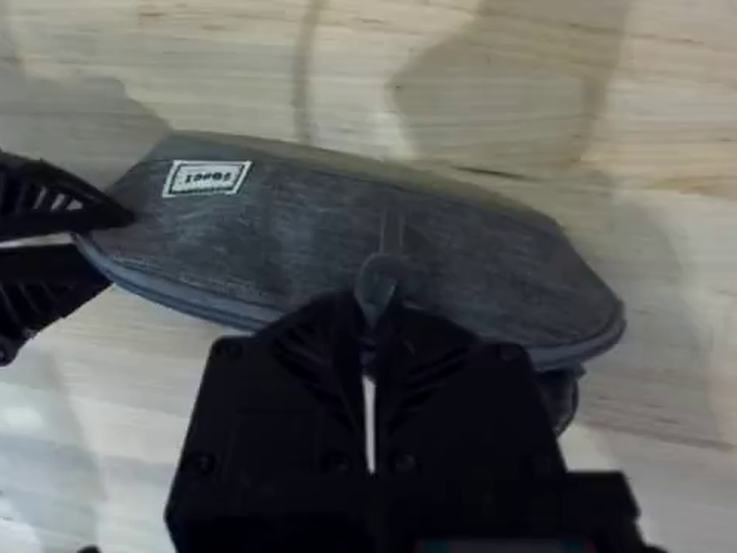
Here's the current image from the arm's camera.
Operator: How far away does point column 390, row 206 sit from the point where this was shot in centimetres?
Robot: 23.1 cm.
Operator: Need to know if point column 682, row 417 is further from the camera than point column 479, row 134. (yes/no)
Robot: Yes.
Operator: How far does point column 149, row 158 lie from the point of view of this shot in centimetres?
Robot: 26.2 cm.
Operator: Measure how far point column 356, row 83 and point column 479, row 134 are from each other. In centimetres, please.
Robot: 6.0 cm.
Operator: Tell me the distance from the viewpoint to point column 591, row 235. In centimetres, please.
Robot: 26.5 cm.
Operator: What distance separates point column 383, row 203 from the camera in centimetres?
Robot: 23.2 cm.
